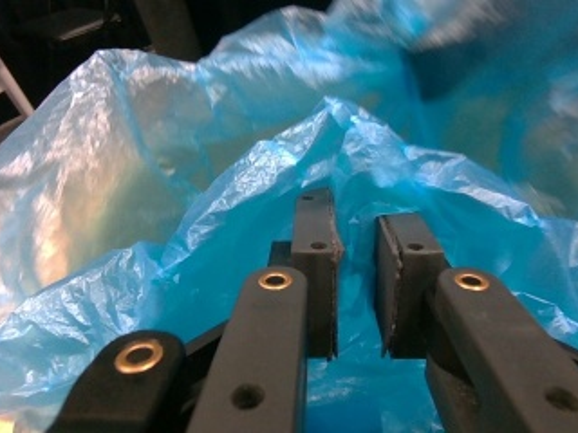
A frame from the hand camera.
Report the depth difference of the spot at (55, 24) with respect to the spot at (257, 331).
(1) 261.8 centimetres
(2) 421.1 centimetres
(3) 162.7 centimetres
Answer: (3)
which of the spot at (316, 255) and the spot at (248, 336) does the camera see from farther away
(1) the spot at (248, 336)
(2) the spot at (316, 255)
Answer: (2)
From where this photo was taken, how far away is the spot at (477, 376)?
(1) 6.0 centimetres
(2) 8.9 centimetres
Answer: (1)
